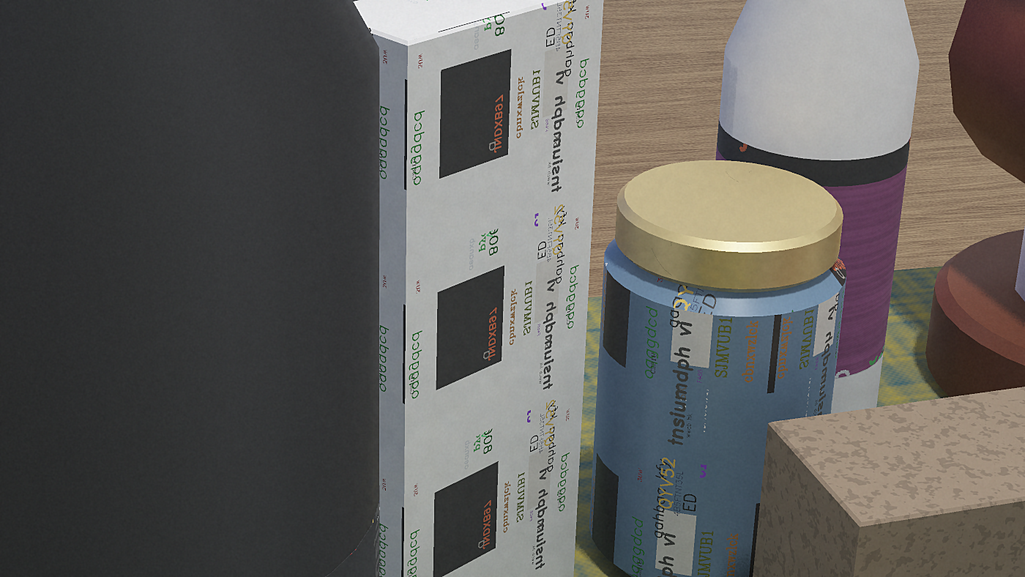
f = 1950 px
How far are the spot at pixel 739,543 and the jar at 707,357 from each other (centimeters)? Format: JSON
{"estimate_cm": 6.2}
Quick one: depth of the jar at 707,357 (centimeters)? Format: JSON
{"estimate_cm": 53.8}
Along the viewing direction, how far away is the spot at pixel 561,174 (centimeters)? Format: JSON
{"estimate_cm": 50.5}
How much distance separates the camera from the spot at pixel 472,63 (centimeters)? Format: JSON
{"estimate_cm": 46.7}
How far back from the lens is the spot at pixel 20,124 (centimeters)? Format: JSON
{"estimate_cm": 25.7}
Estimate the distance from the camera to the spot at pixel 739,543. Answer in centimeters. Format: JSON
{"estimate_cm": 56.3}
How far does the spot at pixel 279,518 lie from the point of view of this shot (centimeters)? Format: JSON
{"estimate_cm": 29.5}
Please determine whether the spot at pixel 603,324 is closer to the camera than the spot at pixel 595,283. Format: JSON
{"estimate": true}
